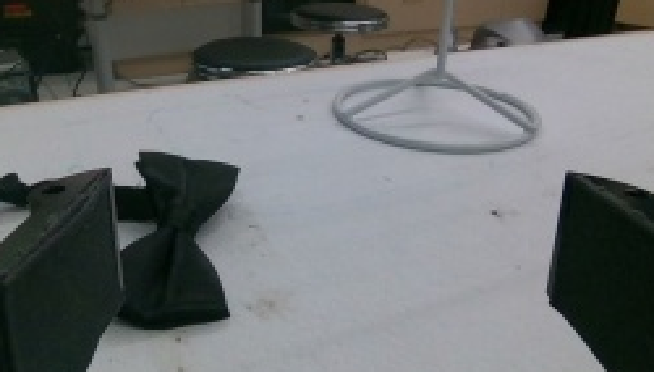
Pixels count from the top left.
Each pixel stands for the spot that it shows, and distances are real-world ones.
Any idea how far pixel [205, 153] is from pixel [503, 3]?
As the crow flies, pixel [205, 153] to pixel [503, 3] is 345.4 centimetres.
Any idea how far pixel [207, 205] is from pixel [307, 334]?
As the crow flies, pixel [207, 205] to pixel [307, 334] is 7.6 centimetres.
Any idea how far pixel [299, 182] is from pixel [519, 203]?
As the crow flies, pixel [299, 182] to pixel [519, 203] is 10.9 centimetres.
